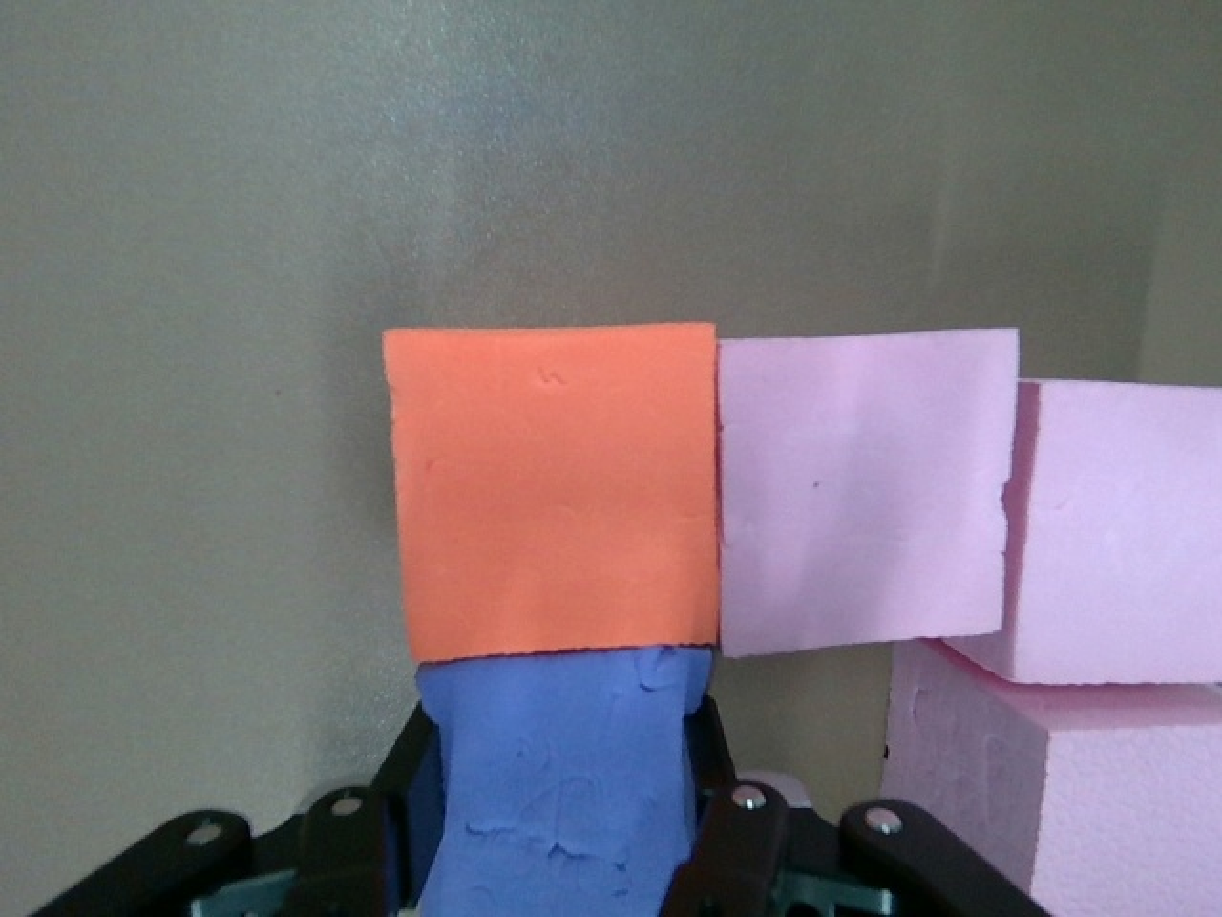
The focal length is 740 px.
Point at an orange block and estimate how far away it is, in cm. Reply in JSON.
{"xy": [558, 447], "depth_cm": 13.3}
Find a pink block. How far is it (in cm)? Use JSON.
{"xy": [863, 444], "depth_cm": 14.1}
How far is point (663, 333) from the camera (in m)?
0.133
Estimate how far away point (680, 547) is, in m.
0.141
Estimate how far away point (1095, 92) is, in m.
0.198
